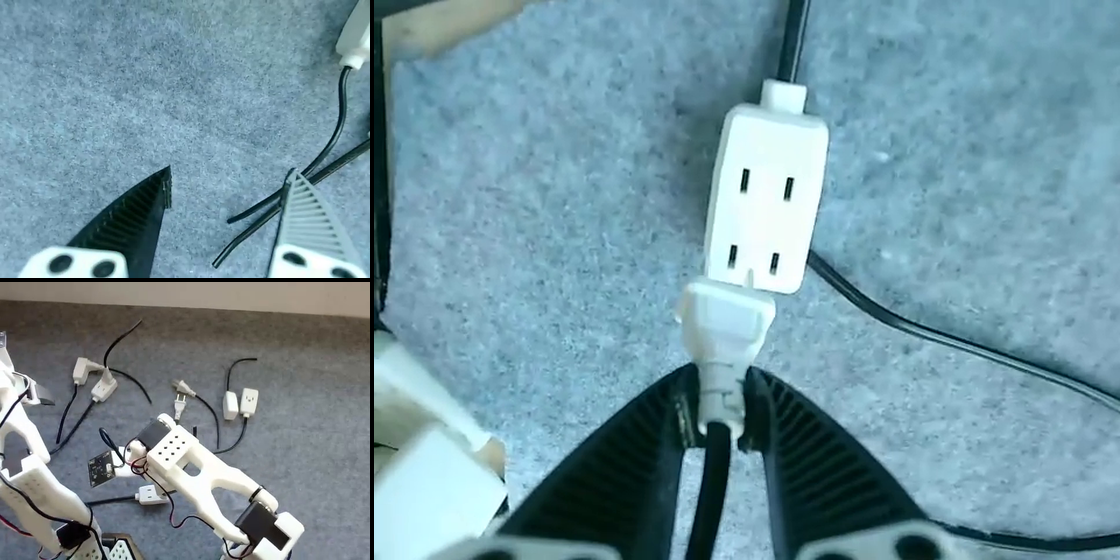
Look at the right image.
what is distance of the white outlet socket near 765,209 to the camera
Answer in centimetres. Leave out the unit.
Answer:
14.2
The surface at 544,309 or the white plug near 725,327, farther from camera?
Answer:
surface at 544,309
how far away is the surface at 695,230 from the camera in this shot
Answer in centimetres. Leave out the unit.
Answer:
16.8
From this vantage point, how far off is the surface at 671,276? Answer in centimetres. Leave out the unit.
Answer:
17.6
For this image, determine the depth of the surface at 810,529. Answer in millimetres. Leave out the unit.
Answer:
81
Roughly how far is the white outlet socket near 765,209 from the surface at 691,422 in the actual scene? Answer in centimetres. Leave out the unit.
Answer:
6.0
